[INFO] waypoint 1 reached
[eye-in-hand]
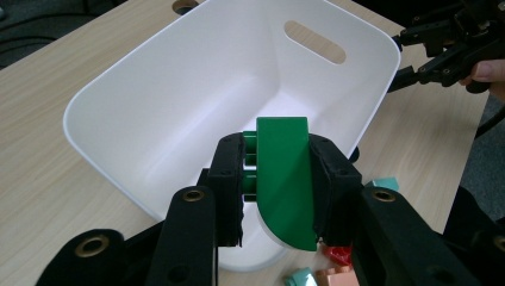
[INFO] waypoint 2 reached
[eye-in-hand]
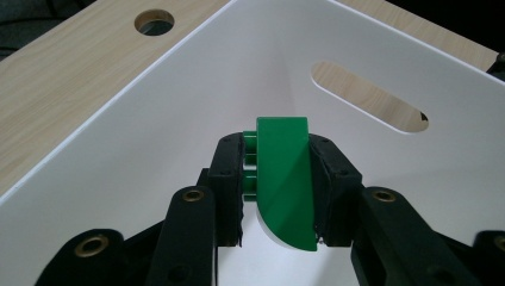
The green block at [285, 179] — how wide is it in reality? 2.0 cm
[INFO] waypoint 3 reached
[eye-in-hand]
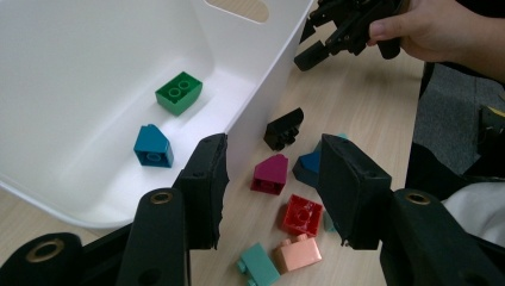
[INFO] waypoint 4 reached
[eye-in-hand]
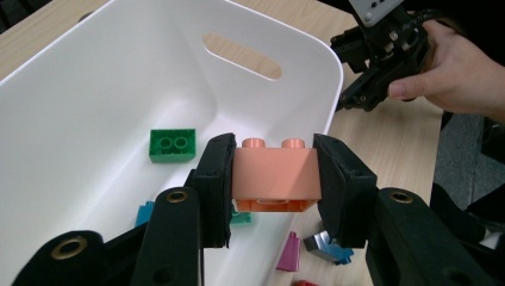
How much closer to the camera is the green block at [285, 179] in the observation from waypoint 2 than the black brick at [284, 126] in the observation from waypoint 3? 18.9 cm
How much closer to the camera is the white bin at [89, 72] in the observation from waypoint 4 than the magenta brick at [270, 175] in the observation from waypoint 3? 4.8 cm
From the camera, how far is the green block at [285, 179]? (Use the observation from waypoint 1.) 9.4 cm
